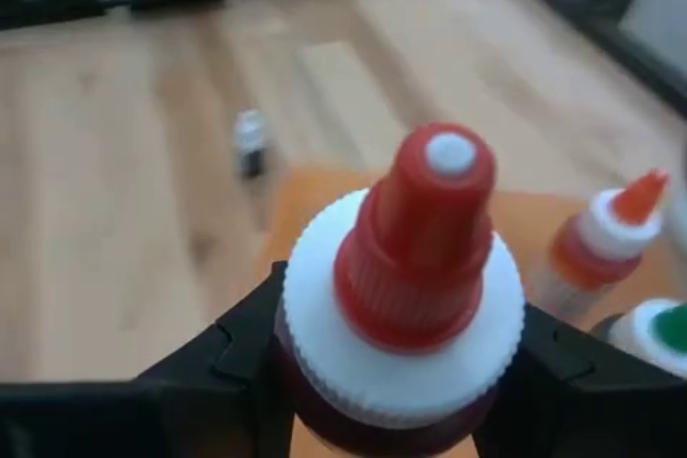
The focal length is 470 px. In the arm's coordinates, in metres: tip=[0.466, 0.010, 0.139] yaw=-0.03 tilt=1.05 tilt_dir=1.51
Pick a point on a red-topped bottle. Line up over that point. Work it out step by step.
Red-topped bottle: at (408, 297)
Spot straight below the gripper: (330, 441)
Gap right in the picture ≈ -0.003 m
Gap up in the picture ≈ -0.027 m (measured in the arm's xy plane; from this camera angle, the point appears above the landing spot)
Picture right, in the arm's axes = (cos(yaw), sin(yaw)) = (cos(-0.03), sin(-0.03)) = (1.000, -0.030)
Picture up, in the arm's axes = (-sin(yaw), cos(yaw)) = (0.030, 1.000)
Move = gap right * picture right + gap up * picture up = -0.003 * (1.000, -0.030) + (-0.027) * (0.030, 1.000) = (-0.004, -0.027) m
Target = tip + move = (0.466, 0.010) + (-0.004, -0.027) = (0.462, -0.017) m
Distance to move = sqrt((-0.004)^2 + (-0.027)^2) = 0.027 m
Lined up to begin with (within 0.02 m)? 0.027 >= 0.02, so no
